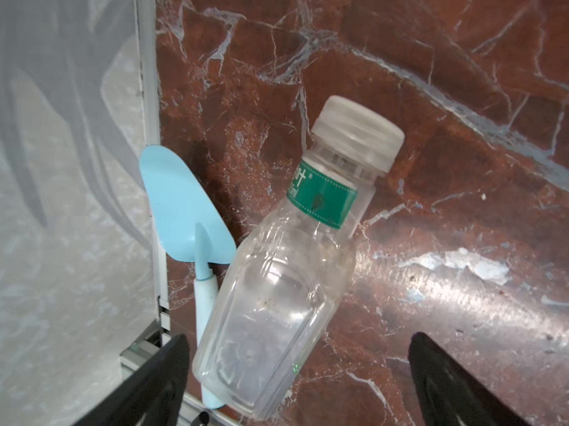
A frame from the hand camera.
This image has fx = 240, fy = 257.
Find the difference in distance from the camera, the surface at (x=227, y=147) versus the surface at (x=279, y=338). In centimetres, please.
4.1 cm
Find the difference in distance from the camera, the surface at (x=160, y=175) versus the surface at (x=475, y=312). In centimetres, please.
3.6 cm
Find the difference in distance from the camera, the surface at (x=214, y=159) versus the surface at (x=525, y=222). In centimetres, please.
6.1 cm
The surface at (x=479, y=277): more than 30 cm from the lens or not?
no
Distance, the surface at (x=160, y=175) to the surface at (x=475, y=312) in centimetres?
21.3 cm
